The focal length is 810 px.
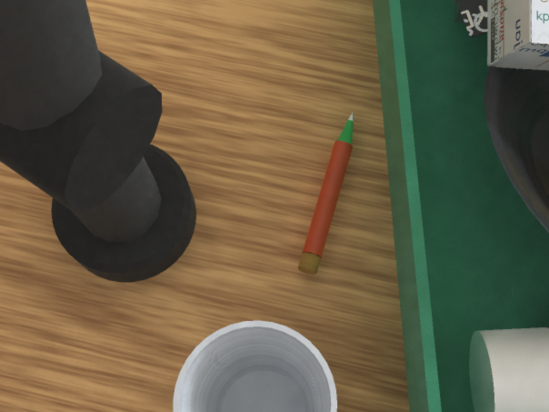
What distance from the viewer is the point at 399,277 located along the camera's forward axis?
1.671 feet

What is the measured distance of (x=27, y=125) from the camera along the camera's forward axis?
33.2 centimetres

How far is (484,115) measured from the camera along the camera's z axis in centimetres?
54.6

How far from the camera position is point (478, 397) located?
1.554ft

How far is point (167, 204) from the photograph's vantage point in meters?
0.501

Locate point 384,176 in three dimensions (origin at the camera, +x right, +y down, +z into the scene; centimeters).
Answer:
(7.3, -1.9, 53.9)

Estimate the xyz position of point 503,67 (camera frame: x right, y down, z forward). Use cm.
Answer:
(13.7, -8.3, 48.5)

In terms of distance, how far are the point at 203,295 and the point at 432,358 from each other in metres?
0.159

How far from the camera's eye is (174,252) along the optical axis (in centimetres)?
50.7

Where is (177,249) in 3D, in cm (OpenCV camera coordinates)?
(-6.0, 2.7, 50.8)

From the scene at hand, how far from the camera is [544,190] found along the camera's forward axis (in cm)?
46.3

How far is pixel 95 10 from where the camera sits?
22.92 inches

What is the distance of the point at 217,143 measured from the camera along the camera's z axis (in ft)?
1.802

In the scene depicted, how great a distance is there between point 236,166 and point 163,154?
5.5 cm

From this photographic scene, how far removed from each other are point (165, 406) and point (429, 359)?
0.554 ft
